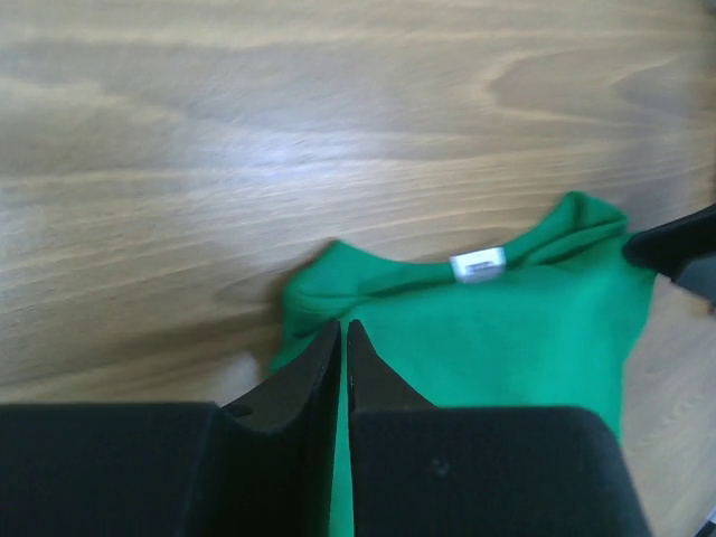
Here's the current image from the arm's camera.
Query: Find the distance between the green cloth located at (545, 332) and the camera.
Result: 21.1 centimetres
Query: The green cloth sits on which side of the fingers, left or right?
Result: right
